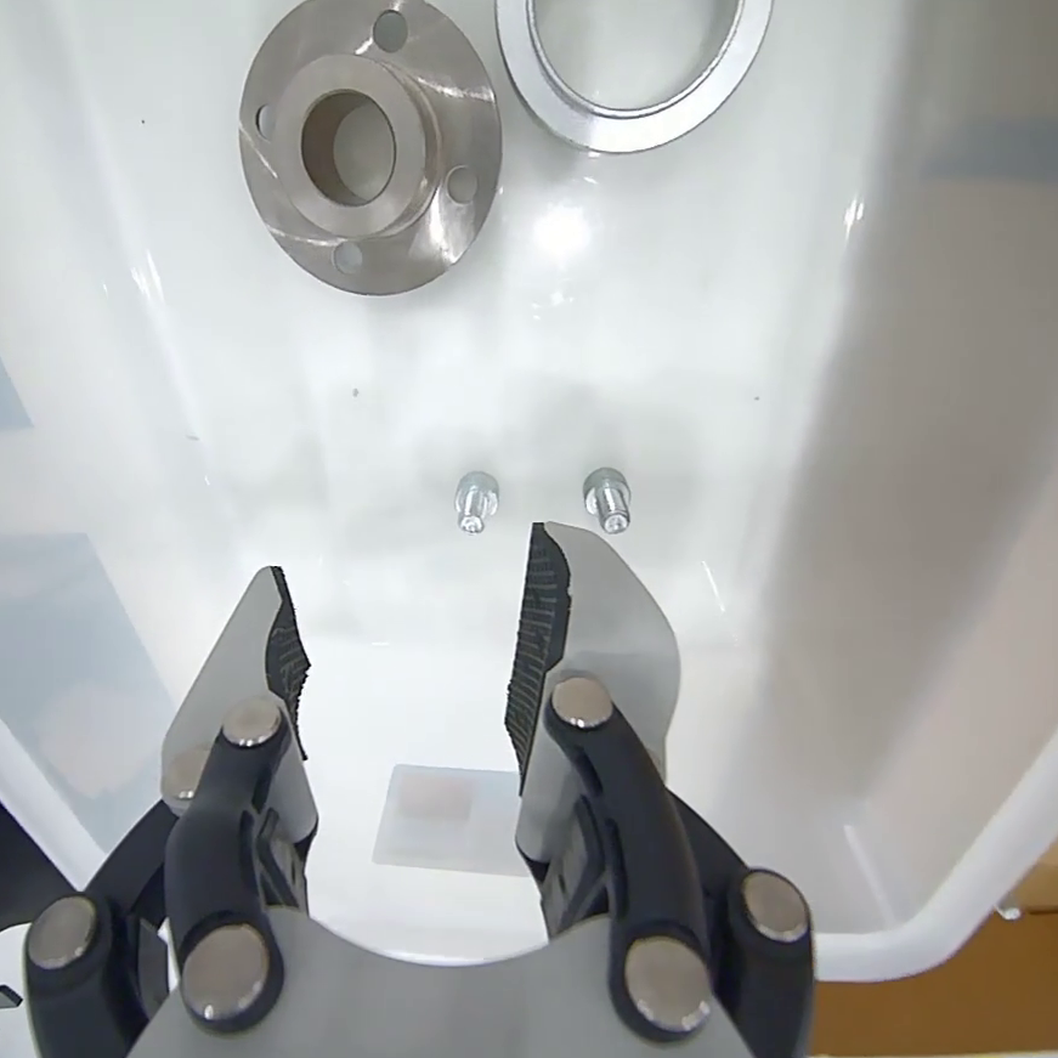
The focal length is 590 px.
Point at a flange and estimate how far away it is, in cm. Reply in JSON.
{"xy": [351, 50], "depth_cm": 10.7}
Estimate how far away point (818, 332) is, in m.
0.135
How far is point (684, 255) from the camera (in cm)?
13.0
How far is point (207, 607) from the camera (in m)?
0.204
